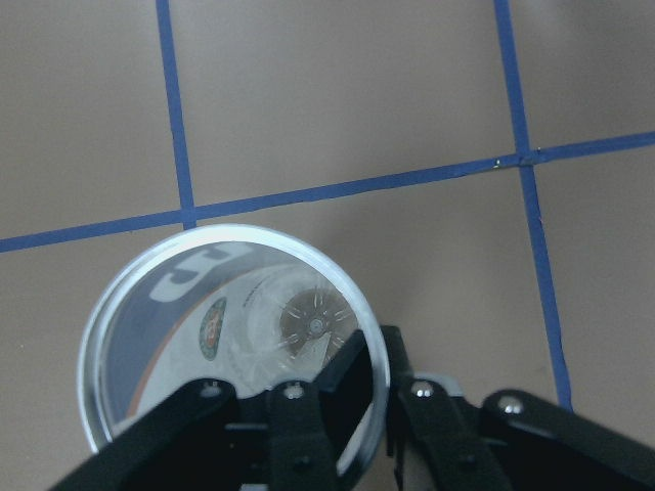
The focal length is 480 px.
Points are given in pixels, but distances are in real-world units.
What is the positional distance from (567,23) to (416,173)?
152 millimetres

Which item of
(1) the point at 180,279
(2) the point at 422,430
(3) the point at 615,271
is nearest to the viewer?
(2) the point at 422,430

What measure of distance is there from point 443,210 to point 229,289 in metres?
0.180

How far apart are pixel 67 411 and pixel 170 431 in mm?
295

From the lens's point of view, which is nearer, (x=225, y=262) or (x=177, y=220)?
(x=225, y=262)

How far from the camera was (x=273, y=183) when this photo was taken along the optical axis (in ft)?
1.117

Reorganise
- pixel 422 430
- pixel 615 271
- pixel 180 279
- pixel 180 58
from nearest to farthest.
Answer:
pixel 422 430 → pixel 180 279 → pixel 615 271 → pixel 180 58

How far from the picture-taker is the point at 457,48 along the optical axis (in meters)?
0.340

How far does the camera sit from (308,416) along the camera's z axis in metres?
0.104

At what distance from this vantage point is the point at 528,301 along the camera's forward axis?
0.325 m

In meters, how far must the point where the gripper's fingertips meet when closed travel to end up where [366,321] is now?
0.013

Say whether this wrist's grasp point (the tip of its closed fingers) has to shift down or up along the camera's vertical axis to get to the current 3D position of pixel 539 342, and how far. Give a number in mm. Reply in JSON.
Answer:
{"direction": "down", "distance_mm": 28}

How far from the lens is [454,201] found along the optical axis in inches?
13.11

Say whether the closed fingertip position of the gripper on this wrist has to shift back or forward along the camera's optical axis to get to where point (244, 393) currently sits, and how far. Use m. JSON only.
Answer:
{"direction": "forward", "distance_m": 0.081}

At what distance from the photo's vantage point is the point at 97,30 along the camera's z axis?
35.6 cm

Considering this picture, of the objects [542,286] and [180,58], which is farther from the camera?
[180,58]

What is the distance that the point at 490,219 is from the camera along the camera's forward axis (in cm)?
33.1

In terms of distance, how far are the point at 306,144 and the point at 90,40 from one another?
0.182 metres

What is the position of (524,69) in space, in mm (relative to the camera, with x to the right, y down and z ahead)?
(133, -123, 336)

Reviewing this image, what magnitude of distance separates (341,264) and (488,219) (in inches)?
4.19

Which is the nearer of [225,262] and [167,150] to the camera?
[225,262]

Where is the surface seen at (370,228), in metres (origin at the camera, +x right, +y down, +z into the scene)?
(0.025, -0.011, 0.335)

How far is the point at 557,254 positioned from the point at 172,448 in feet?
0.978

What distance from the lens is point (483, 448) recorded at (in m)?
0.086

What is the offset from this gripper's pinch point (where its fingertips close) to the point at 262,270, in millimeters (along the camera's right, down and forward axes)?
(-44, -27, 55)

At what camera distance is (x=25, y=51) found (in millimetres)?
358

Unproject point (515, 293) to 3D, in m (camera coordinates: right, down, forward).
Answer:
(0.122, 0.034, 0.326)
